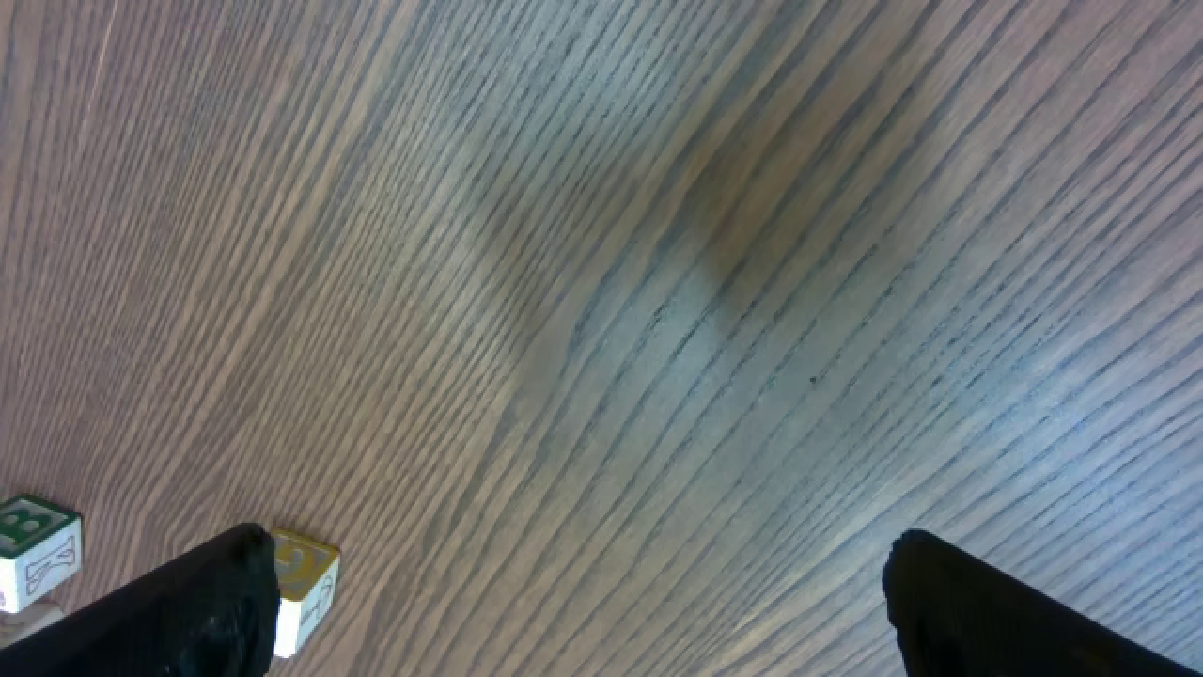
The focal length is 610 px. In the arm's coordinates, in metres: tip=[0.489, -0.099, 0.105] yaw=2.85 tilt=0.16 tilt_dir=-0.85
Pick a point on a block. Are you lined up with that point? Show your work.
Block: pixel (40, 525)
Where the gripper would land: (642, 330)
Gap right in the image ≈ -0.252 m
Gap up in the image ≈ -0.100 m
Image right, in the arm's axes = (cos(yaw), sin(yaw)) = (cos(2.85), sin(2.85)) = (-0.958, 0.287)
Image up, in the arm's axes = (-sin(yaw), cos(yaw)) = (-0.287, -0.958)
Move = gap right · image right + gap up · image up = -0.252 · (-0.958, 0.287) + (-0.100) · (-0.287, -0.958) = (0.270, 0.023) m
New position = tip + move = (0.489, -0.099) + (0.270, 0.023) = (0.759, -0.076) m
Length of the move = √(0.270² + 0.023²) = 0.271 m
Lined up (within 0.02 m)? 0.271 ≥ 0.02, so no
